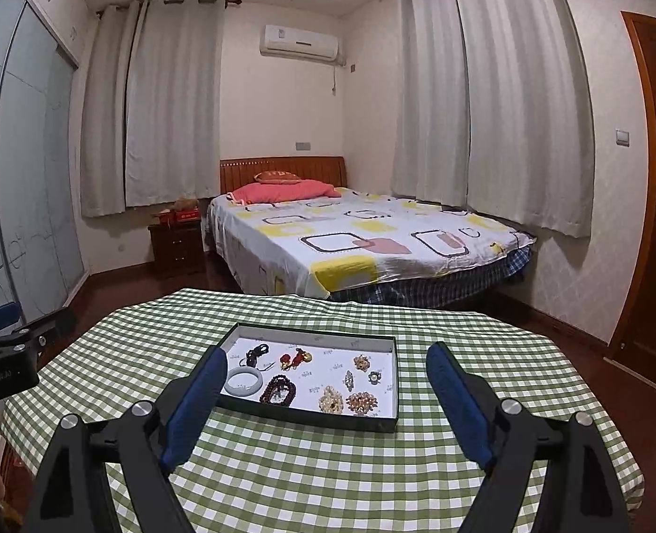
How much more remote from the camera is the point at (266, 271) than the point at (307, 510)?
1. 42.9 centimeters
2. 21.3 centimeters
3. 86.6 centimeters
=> 3
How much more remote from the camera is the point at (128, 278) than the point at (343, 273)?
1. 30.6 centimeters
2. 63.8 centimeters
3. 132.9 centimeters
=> 3
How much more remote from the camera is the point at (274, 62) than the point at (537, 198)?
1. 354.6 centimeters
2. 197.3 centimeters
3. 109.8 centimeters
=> 3
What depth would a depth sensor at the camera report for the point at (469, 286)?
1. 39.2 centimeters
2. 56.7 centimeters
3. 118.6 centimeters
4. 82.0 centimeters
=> 3
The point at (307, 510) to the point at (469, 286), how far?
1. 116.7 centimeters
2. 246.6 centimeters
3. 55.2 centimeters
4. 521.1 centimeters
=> 1
